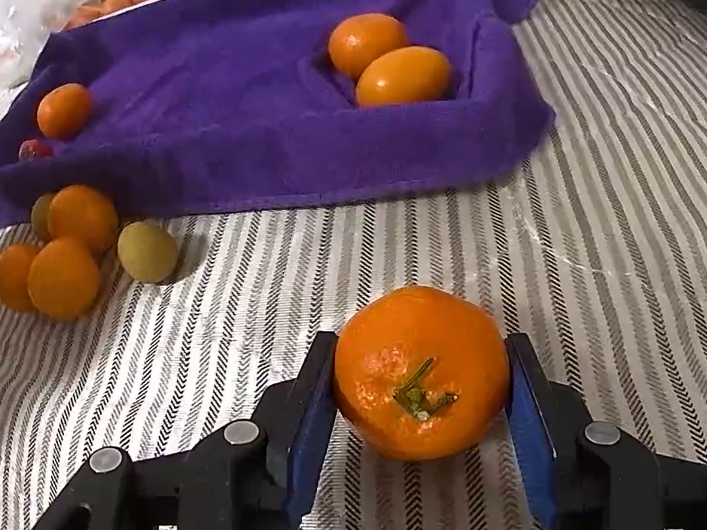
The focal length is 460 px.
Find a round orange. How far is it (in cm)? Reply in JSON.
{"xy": [419, 361], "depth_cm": 9.5}
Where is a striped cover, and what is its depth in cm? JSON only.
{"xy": [699, 253], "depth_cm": 14.8}
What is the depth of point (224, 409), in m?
0.127
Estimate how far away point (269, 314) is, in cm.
14.9
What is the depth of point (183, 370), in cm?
13.7
